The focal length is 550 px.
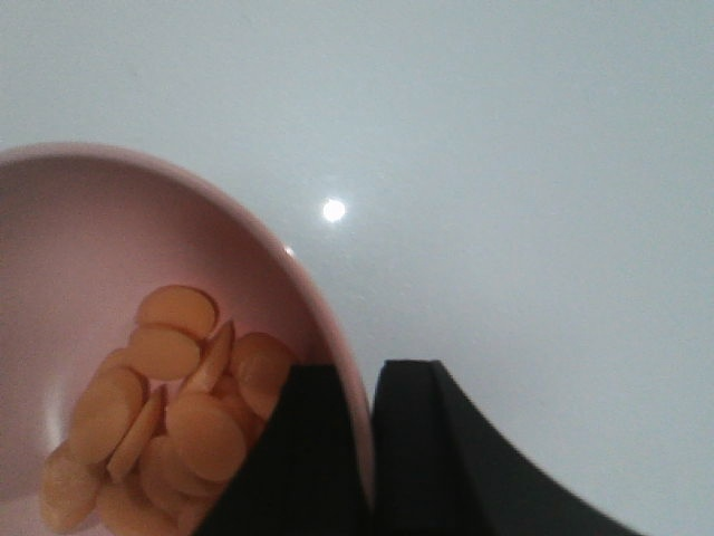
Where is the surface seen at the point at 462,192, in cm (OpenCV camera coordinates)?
(5.8, -3.3, 29.4)

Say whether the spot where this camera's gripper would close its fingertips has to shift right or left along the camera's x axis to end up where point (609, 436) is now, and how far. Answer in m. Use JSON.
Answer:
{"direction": "right", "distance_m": 0.107}

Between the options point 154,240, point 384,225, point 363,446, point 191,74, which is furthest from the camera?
point 191,74

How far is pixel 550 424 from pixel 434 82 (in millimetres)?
198

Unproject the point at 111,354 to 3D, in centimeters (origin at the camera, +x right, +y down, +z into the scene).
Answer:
(-6.9, 2.8, 15.6)

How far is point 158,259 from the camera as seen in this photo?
0.15 m

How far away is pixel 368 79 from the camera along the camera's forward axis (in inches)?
13.11

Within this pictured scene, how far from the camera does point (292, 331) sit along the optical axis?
0.15m

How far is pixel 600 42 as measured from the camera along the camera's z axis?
0.31 metres

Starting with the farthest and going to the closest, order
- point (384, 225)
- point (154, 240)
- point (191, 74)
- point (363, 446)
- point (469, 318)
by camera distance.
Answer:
1. point (191, 74)
2. point (384, 225)
3. point (469, 318)
4. point (154, 240)
5. point (363, 446)

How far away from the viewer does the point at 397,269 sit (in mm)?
282

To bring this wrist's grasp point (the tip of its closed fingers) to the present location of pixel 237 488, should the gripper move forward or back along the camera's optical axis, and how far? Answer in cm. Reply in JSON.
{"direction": "back", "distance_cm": 4.1}

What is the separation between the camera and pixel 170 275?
0.491 ft

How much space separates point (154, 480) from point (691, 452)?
21.3 cm

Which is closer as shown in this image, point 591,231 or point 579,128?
point 591,231

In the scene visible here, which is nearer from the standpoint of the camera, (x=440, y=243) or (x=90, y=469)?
(x=90, y=469)

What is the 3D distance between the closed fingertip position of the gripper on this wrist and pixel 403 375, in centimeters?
1.5

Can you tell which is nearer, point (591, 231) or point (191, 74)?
point (591, 231)

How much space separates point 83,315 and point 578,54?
0.945 feet

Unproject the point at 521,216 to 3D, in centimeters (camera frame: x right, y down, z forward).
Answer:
(8.6, -2.0, 28.3)

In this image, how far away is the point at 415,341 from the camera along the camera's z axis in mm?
267

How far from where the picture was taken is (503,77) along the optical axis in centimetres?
31.6

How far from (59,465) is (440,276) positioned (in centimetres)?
18.3

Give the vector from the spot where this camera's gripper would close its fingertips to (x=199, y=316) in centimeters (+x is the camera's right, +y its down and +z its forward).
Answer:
(-4.6, -1.5, 3.4)

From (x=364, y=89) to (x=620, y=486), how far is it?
24.4 cm

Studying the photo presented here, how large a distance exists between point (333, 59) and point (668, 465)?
0.28 m

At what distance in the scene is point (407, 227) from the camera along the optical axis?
29.1cm
